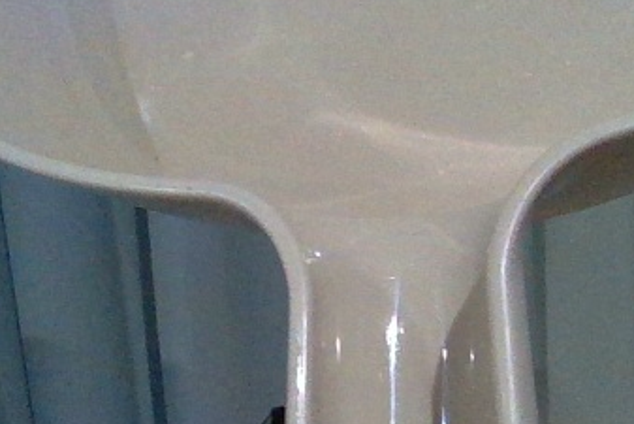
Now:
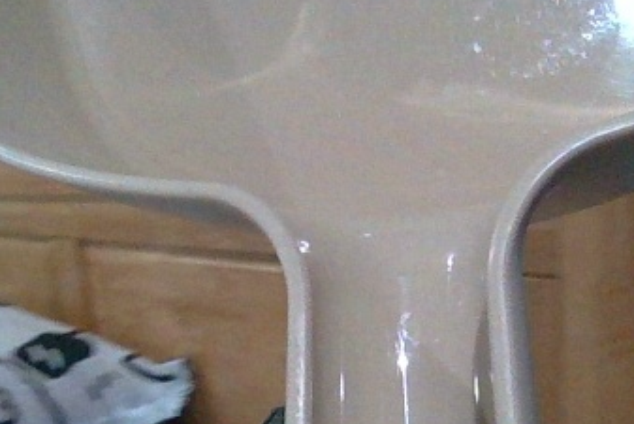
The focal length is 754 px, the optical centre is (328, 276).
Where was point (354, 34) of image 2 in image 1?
[350, 27]
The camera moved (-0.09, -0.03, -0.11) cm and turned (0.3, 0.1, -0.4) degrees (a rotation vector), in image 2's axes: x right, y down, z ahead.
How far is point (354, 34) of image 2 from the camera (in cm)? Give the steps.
Same point in image 1: (350, 27)
Lens distortion: small
Without the rotation = (350, 27) rotated by (-0.3, -0.1, 0.4) degrees = (350, 32)
Disparity in x = 350 - 354 = -4 px, too small to triangulate
Estimated depth ≈ 18.5 cm
